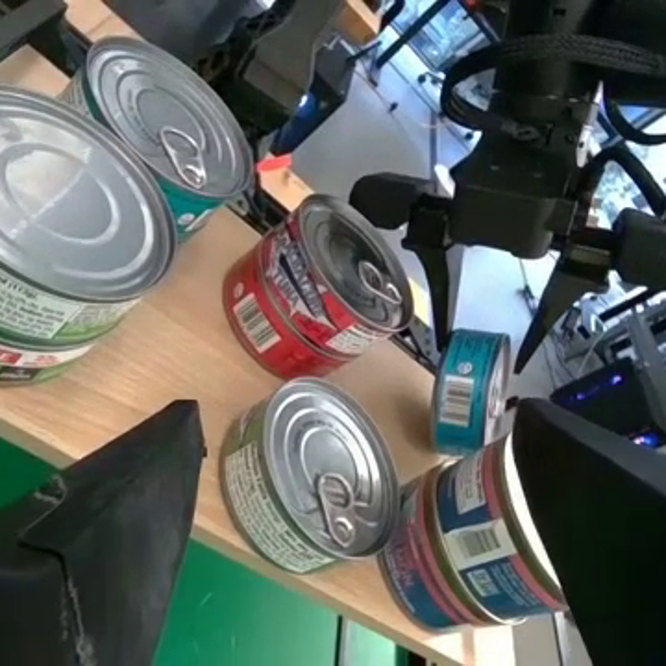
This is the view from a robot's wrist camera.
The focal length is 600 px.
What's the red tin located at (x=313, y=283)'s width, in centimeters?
7.7 centimeters.
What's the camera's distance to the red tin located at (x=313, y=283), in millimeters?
294 millimeters.
